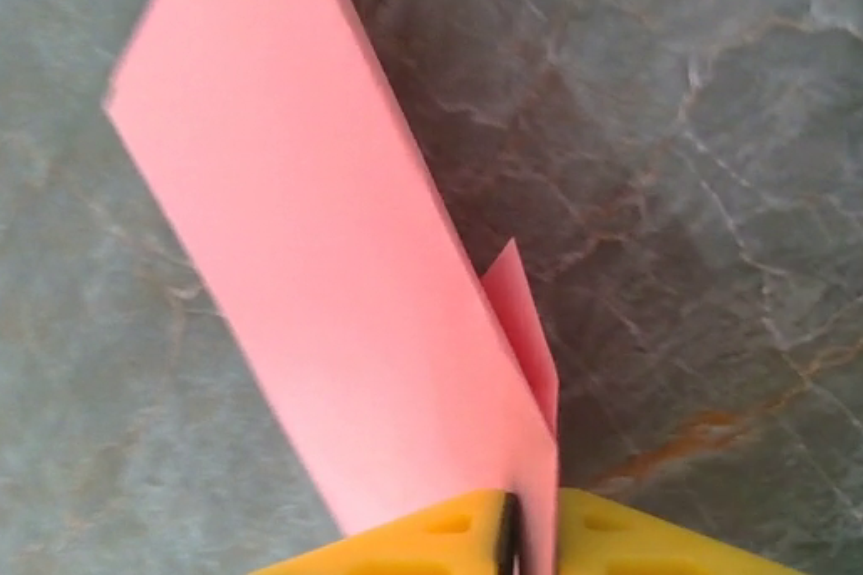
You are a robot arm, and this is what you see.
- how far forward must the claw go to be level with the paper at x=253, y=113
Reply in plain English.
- The forward distance from the fingertips along the tool axis to the paper at x=253, y=113 is 6.3 centimetres.
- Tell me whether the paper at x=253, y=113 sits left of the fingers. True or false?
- True
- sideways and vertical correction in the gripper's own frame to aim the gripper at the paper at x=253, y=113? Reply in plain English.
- To line the gripper up with the paper at x=253, y=113 in its own frame, it should move 5.5 centimetres left and 4.4 centimetres up.
